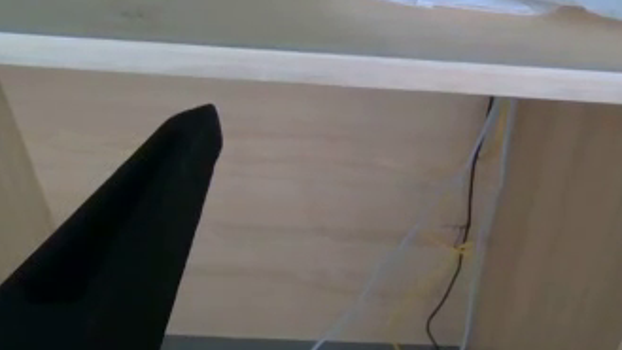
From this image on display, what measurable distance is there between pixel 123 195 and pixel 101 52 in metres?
0.238

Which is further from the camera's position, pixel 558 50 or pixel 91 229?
pixel 558 50

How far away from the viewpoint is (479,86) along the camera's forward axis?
304 millimetres

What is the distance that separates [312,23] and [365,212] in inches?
27.38

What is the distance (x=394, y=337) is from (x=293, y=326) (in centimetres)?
19.4

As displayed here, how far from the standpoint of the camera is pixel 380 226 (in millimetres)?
1022

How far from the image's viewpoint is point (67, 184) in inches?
42.09

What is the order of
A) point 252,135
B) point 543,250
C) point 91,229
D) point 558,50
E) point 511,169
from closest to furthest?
1. point 91,229
2. point 558,50
3. point 543,250
4. point 511,169
5. point 252,135

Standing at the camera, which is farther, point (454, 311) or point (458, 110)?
point (454, 311)

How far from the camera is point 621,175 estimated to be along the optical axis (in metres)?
0.469

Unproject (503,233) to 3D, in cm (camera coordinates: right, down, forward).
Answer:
(26.4, 8.5, 84.3)

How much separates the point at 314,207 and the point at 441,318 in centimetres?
33.6

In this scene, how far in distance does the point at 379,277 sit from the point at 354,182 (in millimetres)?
223

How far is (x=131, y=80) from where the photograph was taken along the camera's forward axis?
915mm

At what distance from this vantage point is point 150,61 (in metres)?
0.321

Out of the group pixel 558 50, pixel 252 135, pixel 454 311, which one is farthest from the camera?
pixel 454 311

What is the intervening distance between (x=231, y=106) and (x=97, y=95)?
0.189 meters

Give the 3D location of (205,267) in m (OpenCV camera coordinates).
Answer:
(-0.186, 0.166, 1.158)

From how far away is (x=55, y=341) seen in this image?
0.263 ft

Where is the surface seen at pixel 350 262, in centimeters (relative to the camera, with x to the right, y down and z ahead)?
(6.7, 15.3, 108.9)

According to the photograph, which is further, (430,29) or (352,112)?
(352,112)

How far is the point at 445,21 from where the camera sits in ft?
1.094

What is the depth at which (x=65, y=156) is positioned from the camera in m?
1.028
